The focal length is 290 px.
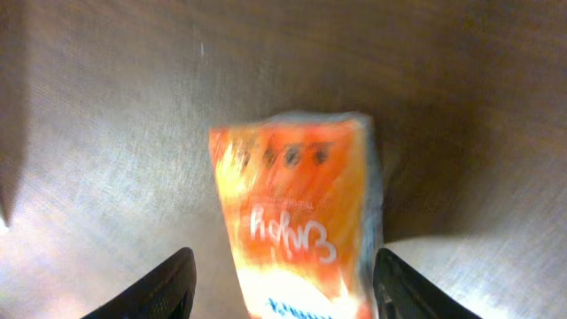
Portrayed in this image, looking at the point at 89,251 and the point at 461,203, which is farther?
the point at 89,251

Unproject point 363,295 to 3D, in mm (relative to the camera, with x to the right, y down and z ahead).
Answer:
(26, 43, 89)

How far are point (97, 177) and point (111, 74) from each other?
67mm

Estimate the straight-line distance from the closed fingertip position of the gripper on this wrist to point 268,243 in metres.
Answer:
0.008

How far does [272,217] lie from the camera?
0.305 ft

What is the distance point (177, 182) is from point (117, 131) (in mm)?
48

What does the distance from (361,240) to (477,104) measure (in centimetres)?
5.2

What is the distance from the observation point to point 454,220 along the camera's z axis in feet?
0.300

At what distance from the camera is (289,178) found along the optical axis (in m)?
0.089

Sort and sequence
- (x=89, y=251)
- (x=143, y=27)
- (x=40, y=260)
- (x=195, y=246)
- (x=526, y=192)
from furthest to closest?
1. (x=40, y=260)
2. (x=89, y=251)
3. (x=195, y=246)
4. (x=143, y=27)
5. (x=526, y=192)

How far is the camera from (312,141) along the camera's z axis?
0.284 feet

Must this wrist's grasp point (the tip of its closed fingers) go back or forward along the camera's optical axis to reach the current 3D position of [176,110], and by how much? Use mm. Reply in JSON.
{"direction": "forward", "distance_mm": 38}

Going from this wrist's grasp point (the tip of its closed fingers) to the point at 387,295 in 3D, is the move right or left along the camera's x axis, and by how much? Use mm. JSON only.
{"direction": "right", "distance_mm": 30}

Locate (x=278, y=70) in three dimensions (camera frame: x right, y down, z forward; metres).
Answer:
(-0.001, -0.033, 0.106)

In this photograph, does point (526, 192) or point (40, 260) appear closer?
point (526, 192)

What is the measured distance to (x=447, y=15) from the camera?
0.260 feet

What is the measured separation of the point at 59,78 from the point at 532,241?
232 mm

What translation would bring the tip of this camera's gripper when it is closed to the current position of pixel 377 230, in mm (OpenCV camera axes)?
(34, -10, 4)

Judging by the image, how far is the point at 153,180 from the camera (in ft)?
0.500

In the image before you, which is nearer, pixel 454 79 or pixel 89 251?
pixel 454 79

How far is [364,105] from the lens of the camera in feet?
0.312

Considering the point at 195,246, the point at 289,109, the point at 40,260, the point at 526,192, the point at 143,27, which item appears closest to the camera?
the point at 526,192

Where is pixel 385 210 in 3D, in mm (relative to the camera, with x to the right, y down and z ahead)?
(37, 18, 101)

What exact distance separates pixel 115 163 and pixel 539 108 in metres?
0.186

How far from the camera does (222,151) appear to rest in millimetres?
101

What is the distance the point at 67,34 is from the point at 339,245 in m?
0.177

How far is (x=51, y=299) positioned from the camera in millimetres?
257
